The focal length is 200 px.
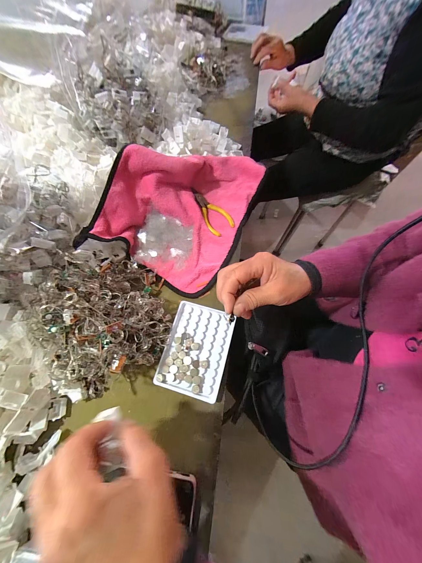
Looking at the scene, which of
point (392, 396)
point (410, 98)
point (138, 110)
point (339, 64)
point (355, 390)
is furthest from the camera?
point (339, 64)

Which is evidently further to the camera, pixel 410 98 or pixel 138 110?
pixel 410 98

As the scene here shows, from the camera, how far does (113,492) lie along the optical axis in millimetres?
145

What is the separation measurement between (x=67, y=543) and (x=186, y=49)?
831 mm

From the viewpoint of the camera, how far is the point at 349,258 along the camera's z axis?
278mm

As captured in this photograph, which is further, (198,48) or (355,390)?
(198,48)

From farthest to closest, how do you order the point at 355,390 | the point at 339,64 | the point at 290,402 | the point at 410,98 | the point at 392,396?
the point at 339,64, the point at 410,98, the point at 290,402, the point at 355,390, the point at 392,396

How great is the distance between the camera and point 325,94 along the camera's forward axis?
55.9 cm

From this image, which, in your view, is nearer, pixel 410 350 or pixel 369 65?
pixel 410 350

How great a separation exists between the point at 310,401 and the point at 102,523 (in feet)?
0.831

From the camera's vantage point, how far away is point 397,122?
490 millimetres

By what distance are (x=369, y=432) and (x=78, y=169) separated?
56.4 centimetres

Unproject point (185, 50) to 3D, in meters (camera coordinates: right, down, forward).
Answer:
(-0.064, -0.579, 0.498)

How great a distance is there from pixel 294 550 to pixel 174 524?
3.540ft

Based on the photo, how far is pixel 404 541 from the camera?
0.459ft

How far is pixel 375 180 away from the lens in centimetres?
74.5

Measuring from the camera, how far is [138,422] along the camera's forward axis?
283mm

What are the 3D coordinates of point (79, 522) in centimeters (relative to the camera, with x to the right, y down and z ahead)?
(-8.6, 15.8, 13.0)

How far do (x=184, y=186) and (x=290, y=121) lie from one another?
0.637m

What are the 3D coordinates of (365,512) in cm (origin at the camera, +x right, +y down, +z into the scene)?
(13.2, 19.7, 17.0)

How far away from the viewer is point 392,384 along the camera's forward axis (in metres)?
0.210

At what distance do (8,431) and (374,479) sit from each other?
0.407 meters

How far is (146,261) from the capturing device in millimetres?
369
